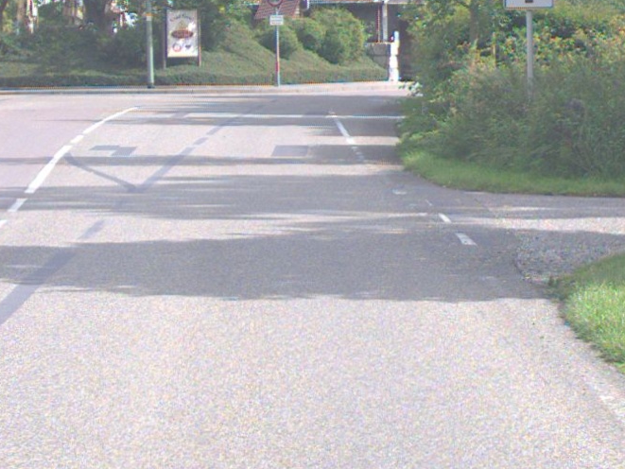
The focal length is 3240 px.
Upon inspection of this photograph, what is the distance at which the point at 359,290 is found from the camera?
21.1 metres

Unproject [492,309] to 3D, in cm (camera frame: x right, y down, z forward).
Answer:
(107, 44, 1939)

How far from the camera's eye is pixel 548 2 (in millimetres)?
38554

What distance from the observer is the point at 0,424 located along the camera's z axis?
13684 mm

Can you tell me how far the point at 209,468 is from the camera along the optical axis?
12114mm

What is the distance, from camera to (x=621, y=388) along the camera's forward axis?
589 inches

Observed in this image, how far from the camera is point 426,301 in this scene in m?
20.2

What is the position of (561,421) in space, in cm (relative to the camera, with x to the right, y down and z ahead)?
(105, 78, 1371)

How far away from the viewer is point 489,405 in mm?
14224

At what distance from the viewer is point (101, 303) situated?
1993 centimetres

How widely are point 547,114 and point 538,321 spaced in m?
20.8

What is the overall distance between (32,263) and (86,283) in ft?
7.08

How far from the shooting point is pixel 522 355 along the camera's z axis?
16.7 m

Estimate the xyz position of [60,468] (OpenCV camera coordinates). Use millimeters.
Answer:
(-947, 876, 12227)
